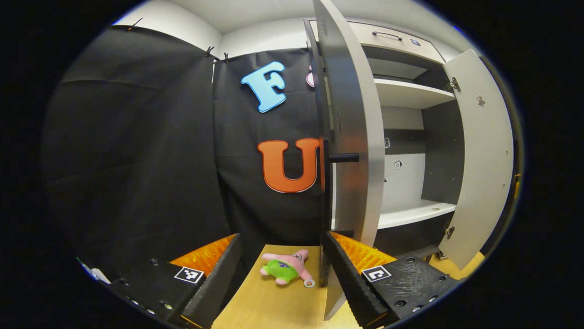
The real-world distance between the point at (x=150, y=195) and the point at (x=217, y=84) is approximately 0.779 meters.
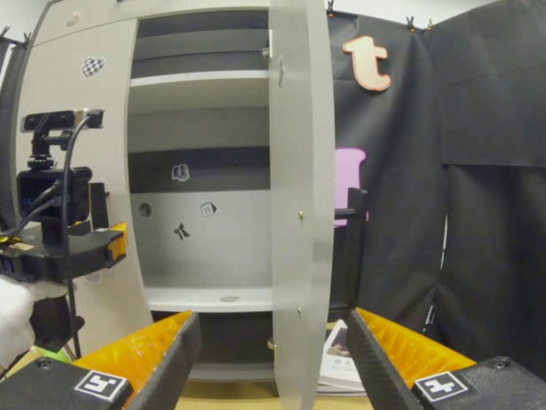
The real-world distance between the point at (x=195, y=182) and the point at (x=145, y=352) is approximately 0.245 meters.
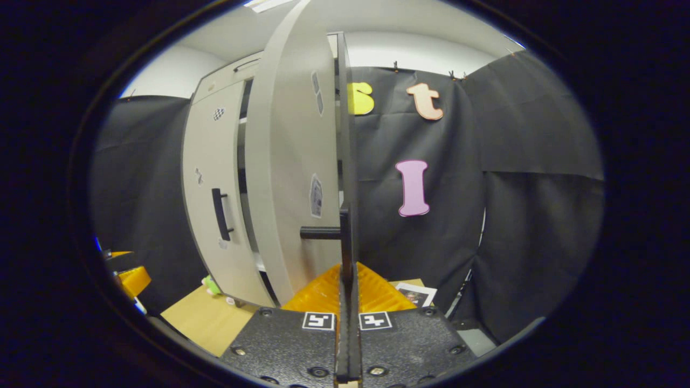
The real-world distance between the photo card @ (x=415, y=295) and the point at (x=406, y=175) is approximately 0.289 meters.
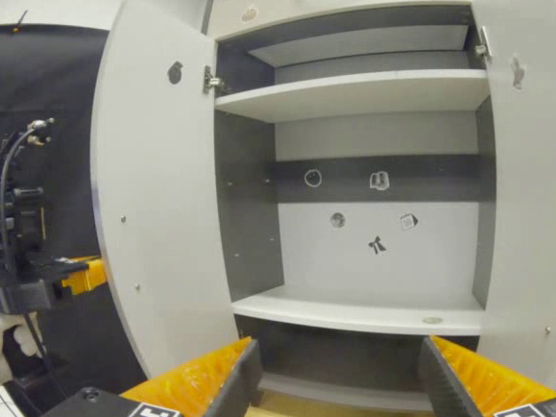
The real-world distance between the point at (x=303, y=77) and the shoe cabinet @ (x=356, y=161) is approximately 0.188 meters.
